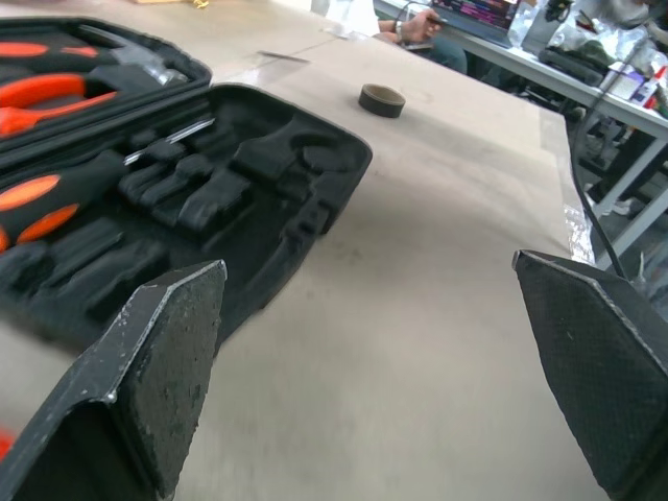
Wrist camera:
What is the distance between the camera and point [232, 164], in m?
Around 0.266 metres.
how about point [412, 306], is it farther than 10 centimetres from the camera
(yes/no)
Yes.
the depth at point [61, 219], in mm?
186 millimetres from the camera.
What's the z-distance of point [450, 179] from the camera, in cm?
It's roughly 37.8 centimetres from the lens.
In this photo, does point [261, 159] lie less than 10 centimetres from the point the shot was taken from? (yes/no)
No.
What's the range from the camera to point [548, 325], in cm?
8.6 centimetres from the camera.
